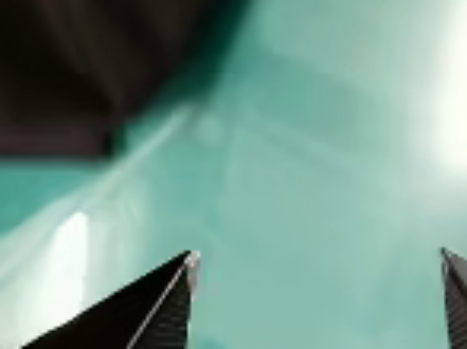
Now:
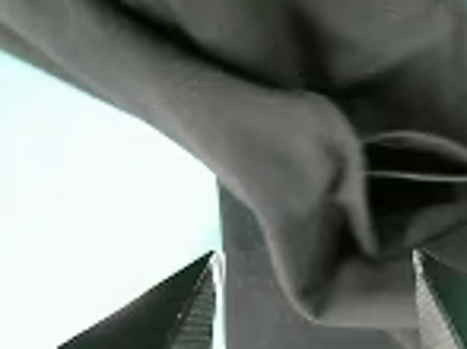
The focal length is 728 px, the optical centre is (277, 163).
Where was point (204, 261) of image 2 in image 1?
on the gripper
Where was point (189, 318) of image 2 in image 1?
on the gripper
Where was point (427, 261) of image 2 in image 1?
on the gripper
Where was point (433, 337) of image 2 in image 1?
on the gripper
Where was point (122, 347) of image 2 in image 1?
on the gripper
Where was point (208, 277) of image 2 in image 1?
on the gripper
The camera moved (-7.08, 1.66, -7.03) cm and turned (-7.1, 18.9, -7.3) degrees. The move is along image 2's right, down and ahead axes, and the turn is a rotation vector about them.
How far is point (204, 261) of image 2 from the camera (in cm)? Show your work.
Match in image 1: it moves with the camera, so can't triangulate
Depth ≈ 16.0 cm
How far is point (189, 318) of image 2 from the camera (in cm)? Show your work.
Match in image 1: it moves with the camera, so can't triangulate
Depth ≈ 13.9 cm
